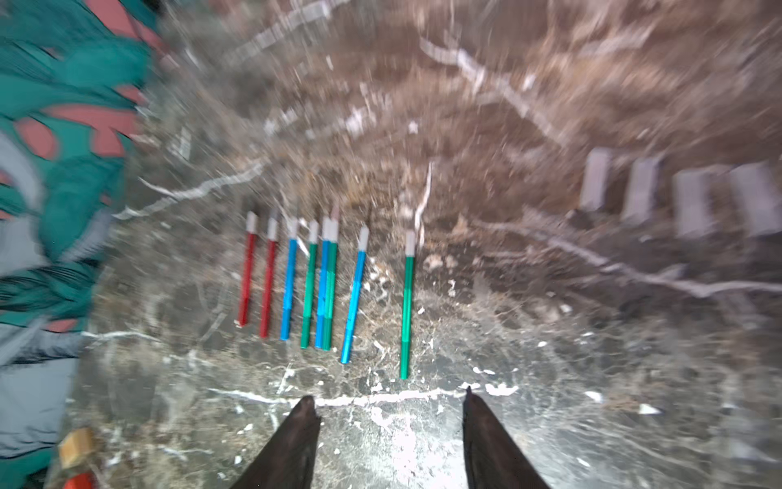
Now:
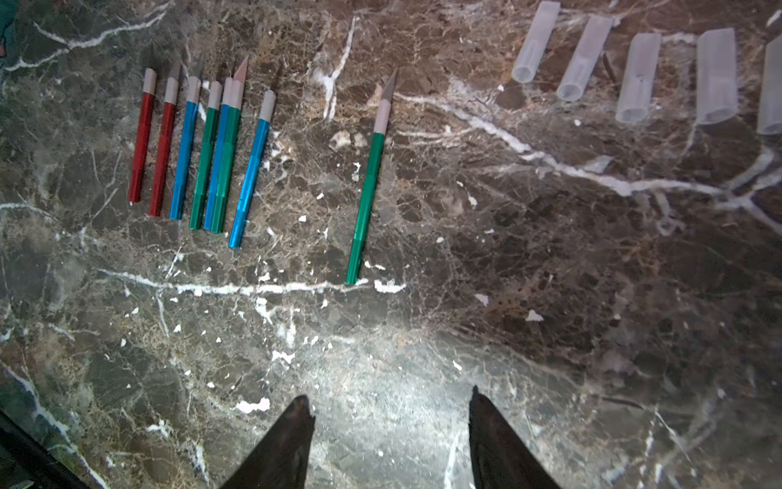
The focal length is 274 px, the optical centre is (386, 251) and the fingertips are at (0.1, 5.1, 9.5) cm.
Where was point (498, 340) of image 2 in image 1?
[618, 435]
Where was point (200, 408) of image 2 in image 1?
out of view
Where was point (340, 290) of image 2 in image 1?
[453, 395]
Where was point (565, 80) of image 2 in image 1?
[625, 206]
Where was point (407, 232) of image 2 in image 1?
[509, 339]
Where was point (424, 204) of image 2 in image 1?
[521, 313]
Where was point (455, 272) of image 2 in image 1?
[563, 372]
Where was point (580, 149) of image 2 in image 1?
[653, 260]
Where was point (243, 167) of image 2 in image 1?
[345, 289]
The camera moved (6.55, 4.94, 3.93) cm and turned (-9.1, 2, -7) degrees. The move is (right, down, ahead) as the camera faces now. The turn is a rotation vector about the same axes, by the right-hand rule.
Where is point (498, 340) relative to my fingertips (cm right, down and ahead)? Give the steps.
In image 1: (618, 435)
Lens distortion: small
With the camera's turn undone = (618, 435) rotated by (9.1, -2, 7) degrees = (564, 396)
Shift in x = 564 - 498 = 66 px
Pixels from centre = 564 - 386 = 178 px
Depth = (focal length · move right - pixels from centre · move ahead) / shift = (274 · 6.55 - 178 · 3.93) / 66 = (1794.7 - 699.54) / 66 = 1095.16 / 66 = 16.6 cm
Right of the camera ≈ 6.7 cm
Down from the camera ≈ 5.0 cm
From the fingertips = (right, down, depth) - fingertips = (6.7, 5.0, 16.6) - (0.1, 5.1, 9.5) = (6.6, -0.1, 7.1) cm
Is that point where the fingertips would close? no
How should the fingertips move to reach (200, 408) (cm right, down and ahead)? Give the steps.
In image 1: out of view, so can't triangulate
Depth by eye ≈ 22.0 cm
Right of the camera ≈ -15.0 cm
Down from the camera ≈ 11.8 cm
From the fingertips = (right, down, depth) - fingertips = (-15.0, 11.8, 22.0) - (0.1, 5.1, 9.5) = (-15.1, 6.7, 12.5) cm
Is that point where the fingertips would close? no
